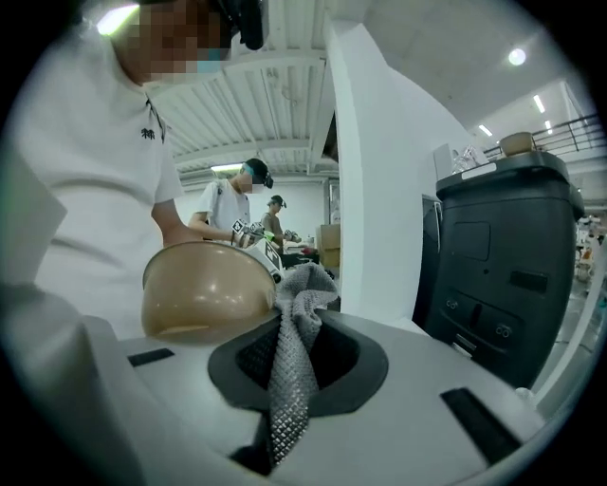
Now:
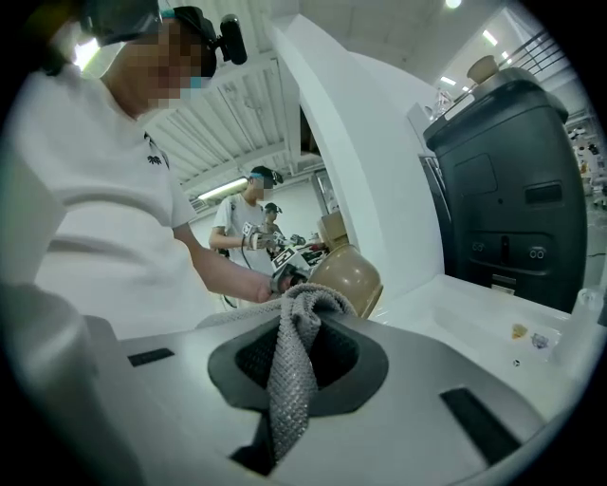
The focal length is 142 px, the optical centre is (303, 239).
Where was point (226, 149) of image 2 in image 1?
[250, 130]
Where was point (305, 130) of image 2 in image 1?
[332, 136]
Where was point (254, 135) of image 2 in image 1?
[282, 124]
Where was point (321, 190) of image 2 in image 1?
[330, 197]
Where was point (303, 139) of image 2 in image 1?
[327, 143]
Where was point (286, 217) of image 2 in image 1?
[289, 214]
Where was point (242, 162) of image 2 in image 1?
[262, 147]
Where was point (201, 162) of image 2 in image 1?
[224, 136]
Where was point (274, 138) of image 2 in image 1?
[300, 133]
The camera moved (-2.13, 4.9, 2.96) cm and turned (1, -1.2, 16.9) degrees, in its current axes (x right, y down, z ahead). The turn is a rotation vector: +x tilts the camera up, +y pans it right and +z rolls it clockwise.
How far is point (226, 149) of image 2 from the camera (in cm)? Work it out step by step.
In image 1: (250, 130)
Lens distortion: too large to triangulate
Depth by eye ≈ 205.8 cm
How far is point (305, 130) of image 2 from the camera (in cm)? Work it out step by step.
In image 1: (332, 136)
Lens distortion: too large to triangulate
Depth by eye ≈ 203.2 cm
